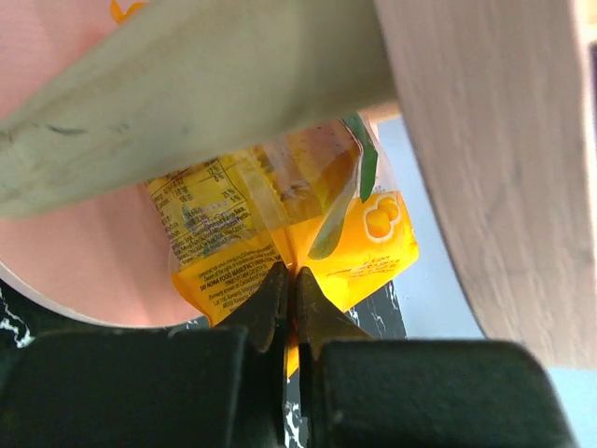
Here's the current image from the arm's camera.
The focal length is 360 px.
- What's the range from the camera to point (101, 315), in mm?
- 156 millimetres.
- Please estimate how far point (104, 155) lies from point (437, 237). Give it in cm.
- 47.1 centimetres.
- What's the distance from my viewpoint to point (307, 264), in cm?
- 14.1 centimetres.
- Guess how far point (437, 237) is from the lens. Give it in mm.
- 489 millimetres.
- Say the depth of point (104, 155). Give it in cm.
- 7.8 centimetres.
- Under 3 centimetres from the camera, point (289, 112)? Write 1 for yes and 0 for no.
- 0
